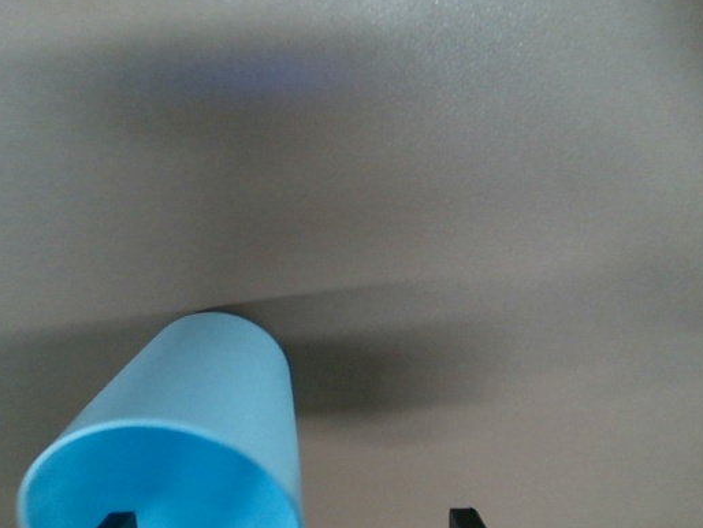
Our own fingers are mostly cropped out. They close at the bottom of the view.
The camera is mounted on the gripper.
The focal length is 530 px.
How far across, left or right, is the cup at (209,509) from the jaws?
left: 3.2 centimeters
Along the viewing direction, how far away is the cup at (209,509)?
18.8 centimeters
